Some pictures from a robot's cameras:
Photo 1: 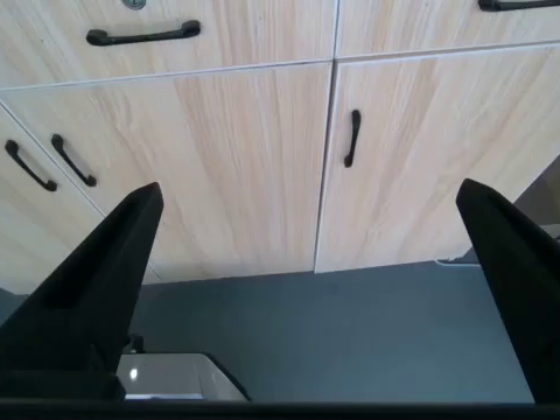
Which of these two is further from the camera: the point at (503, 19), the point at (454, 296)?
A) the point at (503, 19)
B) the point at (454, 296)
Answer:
B)
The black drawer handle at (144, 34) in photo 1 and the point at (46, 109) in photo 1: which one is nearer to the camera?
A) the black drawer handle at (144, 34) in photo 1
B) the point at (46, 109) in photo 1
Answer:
A)
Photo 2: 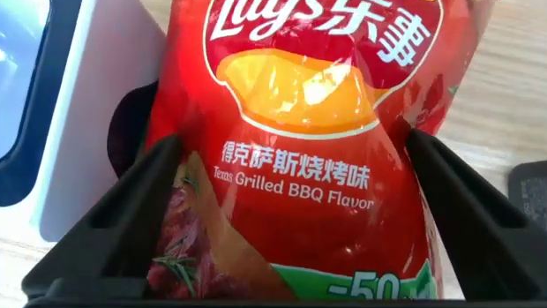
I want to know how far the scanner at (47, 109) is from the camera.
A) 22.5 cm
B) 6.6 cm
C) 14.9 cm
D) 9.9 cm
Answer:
D)
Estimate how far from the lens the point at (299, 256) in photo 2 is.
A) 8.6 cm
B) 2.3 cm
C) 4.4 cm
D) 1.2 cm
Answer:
A)
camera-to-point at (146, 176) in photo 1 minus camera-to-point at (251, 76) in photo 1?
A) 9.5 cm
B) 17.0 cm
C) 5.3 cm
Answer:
B)
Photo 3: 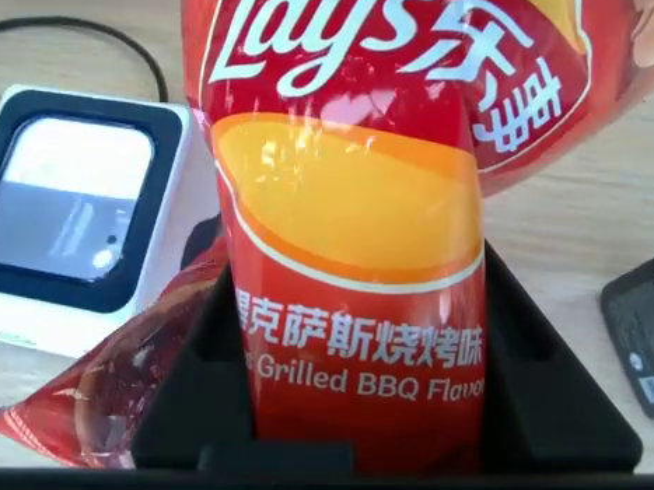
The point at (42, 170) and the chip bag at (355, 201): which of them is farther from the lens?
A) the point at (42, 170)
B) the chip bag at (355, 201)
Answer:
A)
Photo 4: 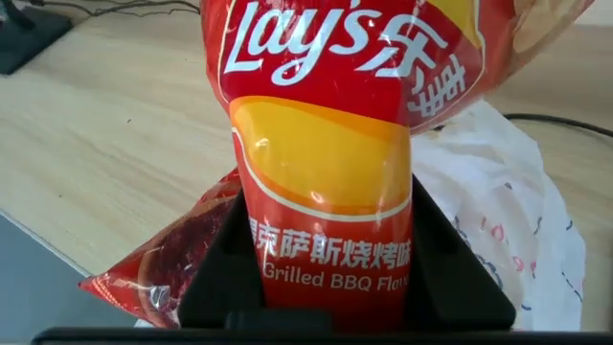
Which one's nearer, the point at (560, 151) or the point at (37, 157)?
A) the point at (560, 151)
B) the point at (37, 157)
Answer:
A)
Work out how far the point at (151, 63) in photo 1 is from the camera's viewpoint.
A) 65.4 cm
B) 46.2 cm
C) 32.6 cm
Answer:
B)
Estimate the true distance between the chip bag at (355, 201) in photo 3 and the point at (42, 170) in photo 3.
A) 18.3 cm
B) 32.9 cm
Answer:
A)
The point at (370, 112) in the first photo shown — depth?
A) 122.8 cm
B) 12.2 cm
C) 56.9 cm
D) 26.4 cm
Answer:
C)
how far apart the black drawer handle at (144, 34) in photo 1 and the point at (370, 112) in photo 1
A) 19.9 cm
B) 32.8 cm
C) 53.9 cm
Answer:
B)
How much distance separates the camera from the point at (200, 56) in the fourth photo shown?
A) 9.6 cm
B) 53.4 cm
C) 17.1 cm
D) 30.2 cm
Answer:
B)
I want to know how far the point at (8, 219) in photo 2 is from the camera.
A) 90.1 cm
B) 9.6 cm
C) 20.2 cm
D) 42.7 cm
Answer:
B)
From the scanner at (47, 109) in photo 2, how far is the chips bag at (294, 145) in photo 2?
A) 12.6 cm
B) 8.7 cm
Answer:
B)
